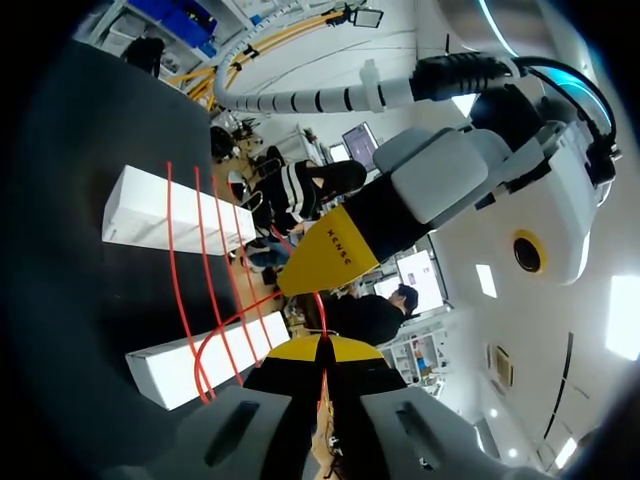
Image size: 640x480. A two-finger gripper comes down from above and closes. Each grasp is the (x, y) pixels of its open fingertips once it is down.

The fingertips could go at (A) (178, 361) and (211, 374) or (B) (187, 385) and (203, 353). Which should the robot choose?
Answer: A

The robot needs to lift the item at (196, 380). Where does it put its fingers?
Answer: [[184, 341], [205, 354]]

